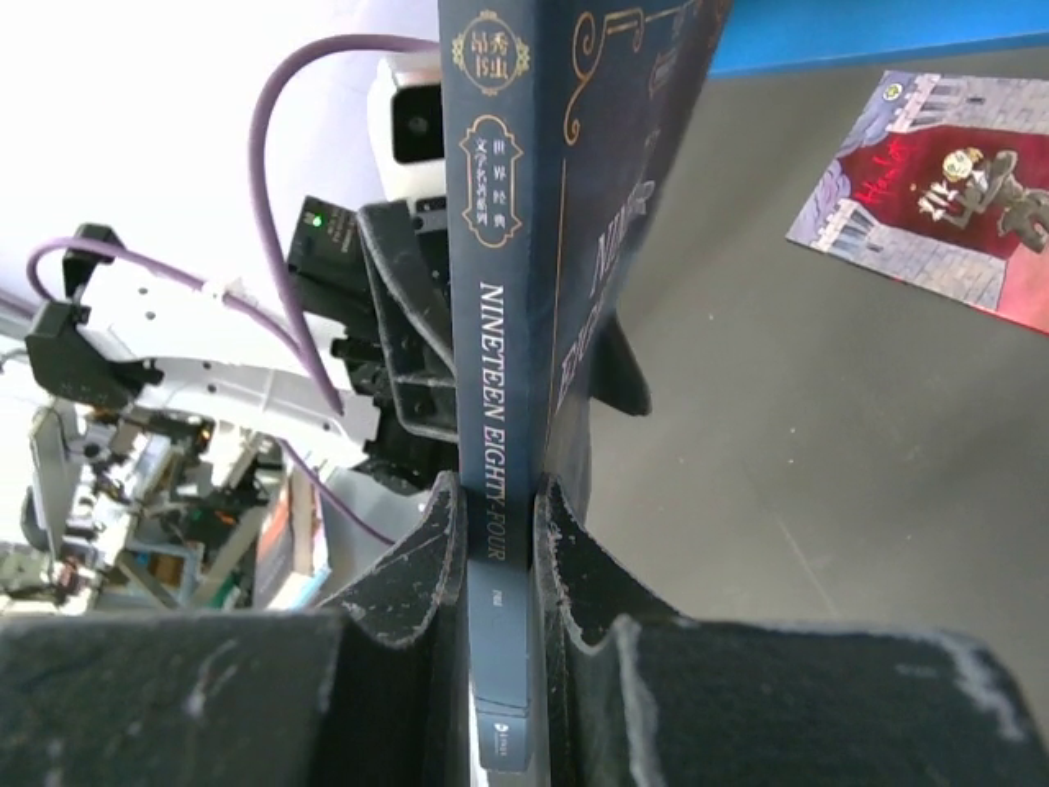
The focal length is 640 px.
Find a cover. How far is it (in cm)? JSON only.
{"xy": [930, 197], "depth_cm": 40.0}
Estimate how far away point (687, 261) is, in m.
0.56
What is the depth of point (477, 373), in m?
0.11
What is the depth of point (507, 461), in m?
0.12
